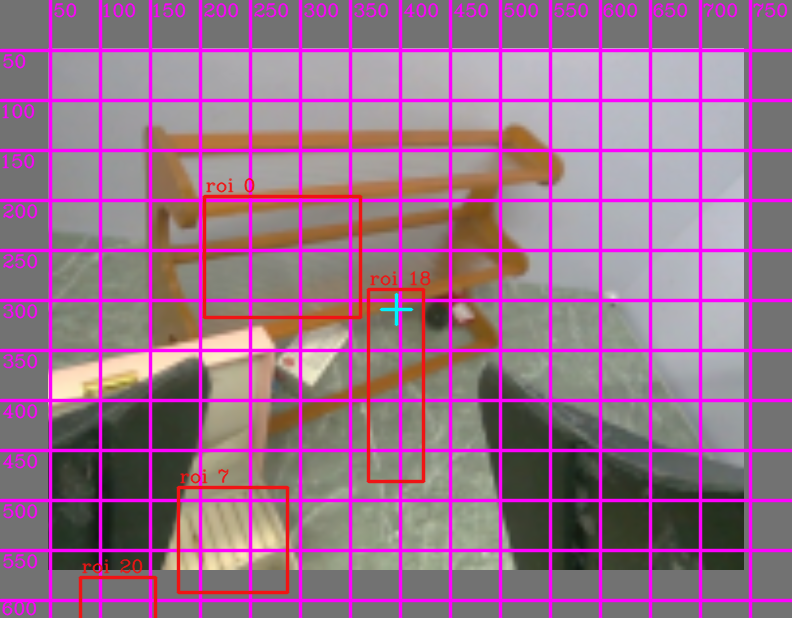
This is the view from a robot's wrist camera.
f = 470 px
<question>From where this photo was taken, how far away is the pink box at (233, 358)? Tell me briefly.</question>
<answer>Maybe 33.3 centimetres.</answer>
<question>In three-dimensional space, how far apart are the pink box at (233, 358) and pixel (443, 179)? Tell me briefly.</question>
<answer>Approximately 31.7 centimetres.</answer>
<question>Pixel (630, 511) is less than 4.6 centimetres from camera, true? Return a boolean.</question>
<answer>False</answer>
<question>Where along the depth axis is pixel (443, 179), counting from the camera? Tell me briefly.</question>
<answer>It's 52.9 centimetres away.</answer>
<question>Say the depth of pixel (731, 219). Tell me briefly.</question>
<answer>Maybe 88.2 centimetres.</answer>
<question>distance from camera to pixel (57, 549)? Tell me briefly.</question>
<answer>That's 7.1 centimetres.</answer>
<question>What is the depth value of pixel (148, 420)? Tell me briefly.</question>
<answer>About 10.2 centimetres from the camera.</answer>
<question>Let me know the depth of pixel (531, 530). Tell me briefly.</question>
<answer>Roughly 10.5 centimetres from the viewpoint.</answer>
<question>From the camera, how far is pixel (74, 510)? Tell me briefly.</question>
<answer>Close to 7.6 centimetres.</answer>
